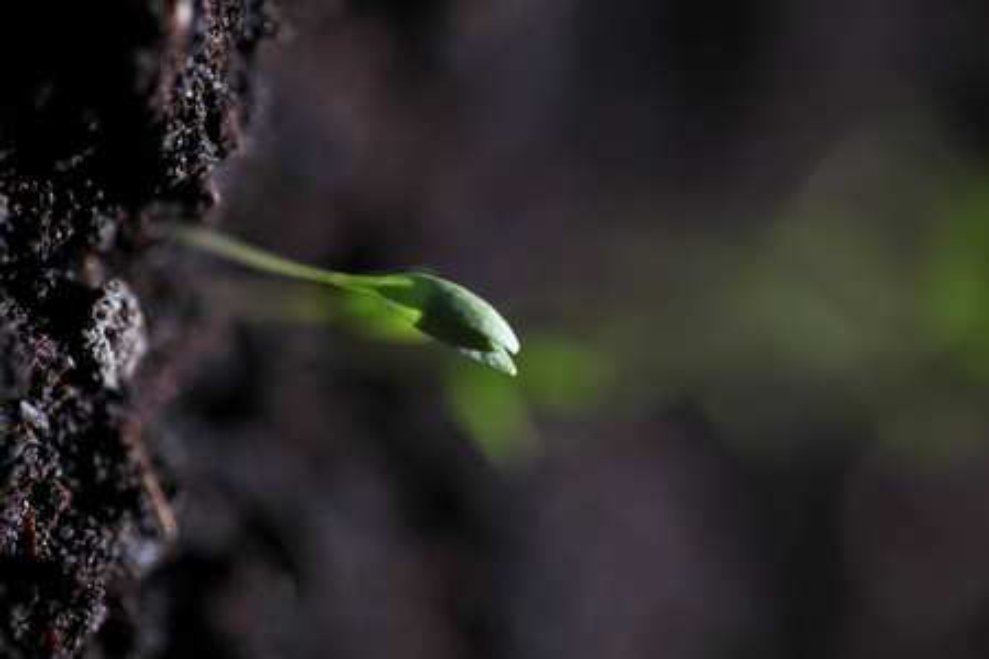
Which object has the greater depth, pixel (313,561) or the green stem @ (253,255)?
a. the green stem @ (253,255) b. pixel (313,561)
b
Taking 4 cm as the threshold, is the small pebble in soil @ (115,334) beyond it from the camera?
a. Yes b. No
a
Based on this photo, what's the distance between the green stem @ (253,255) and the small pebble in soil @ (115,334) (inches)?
0.5 in.
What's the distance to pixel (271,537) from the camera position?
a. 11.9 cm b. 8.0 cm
a
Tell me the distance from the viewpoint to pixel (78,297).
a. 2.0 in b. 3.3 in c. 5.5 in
b
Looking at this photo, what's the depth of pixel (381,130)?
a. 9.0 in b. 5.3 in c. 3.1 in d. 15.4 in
b
